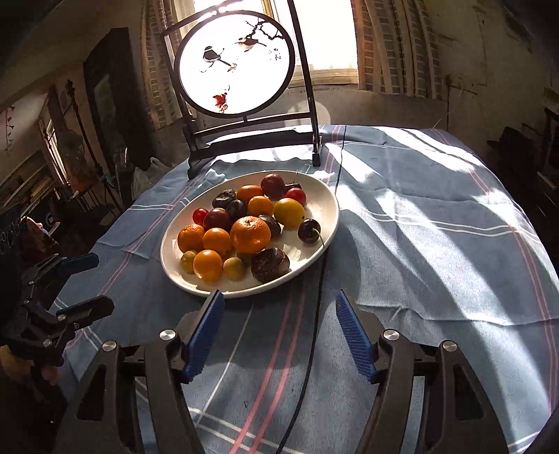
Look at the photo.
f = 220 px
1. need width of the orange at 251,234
I'd put it at 4.4 cm.
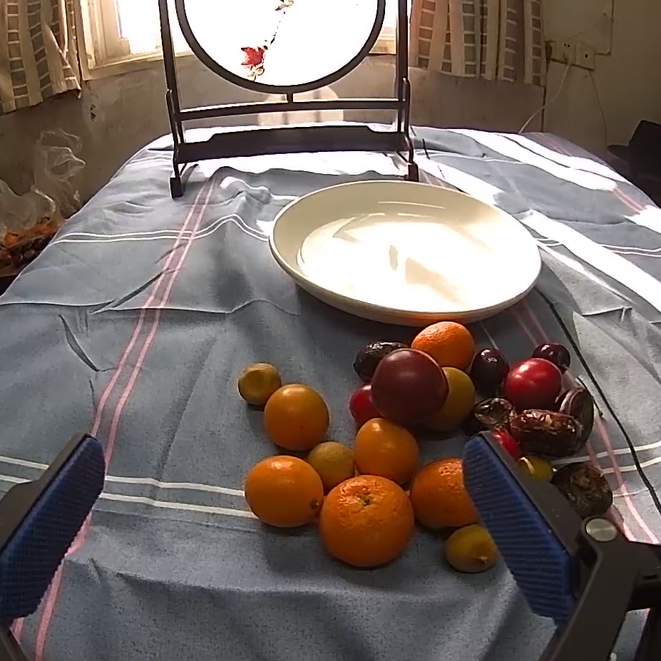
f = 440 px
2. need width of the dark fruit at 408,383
I'd put it at 4.0 cm.
